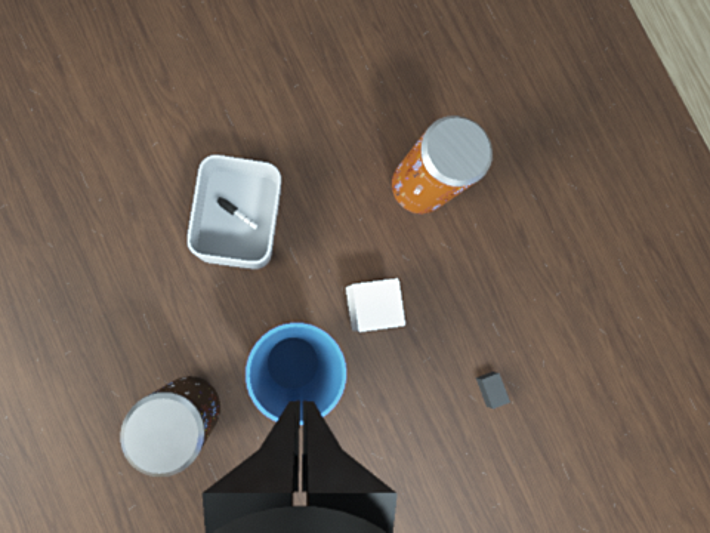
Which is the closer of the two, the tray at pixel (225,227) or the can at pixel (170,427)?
the can
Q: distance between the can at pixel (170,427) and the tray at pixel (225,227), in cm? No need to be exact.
approx. 22 cm
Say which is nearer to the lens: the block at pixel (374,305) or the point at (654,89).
the block at pixel (374,305)
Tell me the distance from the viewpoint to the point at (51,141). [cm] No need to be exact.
approx. 50 cm
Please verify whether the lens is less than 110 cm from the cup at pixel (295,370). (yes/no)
yes
